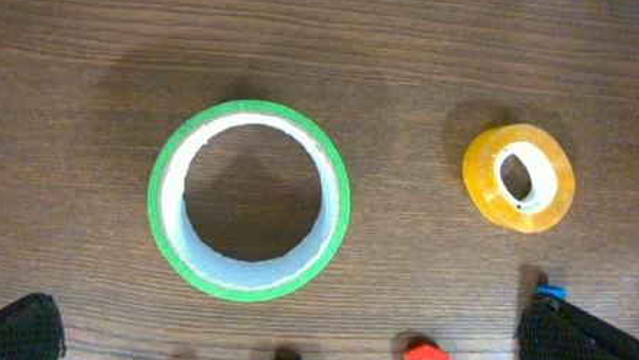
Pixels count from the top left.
Question: If the image is covered over from the bottom upward, is the green tape roll seen at <234, 279> hidden before the yellow tape roll seen at <531, 214>?
a: yes
b: no
Answer: a

Question: Listing the yellow tape roll seen at <531, 214> and the green tape roll seen at <234, 279> by position from left to right, someone accidentally reversed the order. Which ended up first, the yellow tape roll seen at <531, 214> or the green tape roll seen at <234, 279>?
a: the yellow tape roll
b: the green tape roll
Answer: a

Question: Would the green tape roll seen at <234, 279> have to shift left in the image to move horizontally toward the yellow tape roll seen at <531, 214>?
a: no
b: yes
Answer: a

Question: In pixel coordinates with the origin at the top-left and y increasing downward, which has the larger y value: the yellow tape roll seen at <531, 214> or the green tape roll seen at <234, 279>?
a: the green tape roll
b: the yellow tape roll
Answer: a

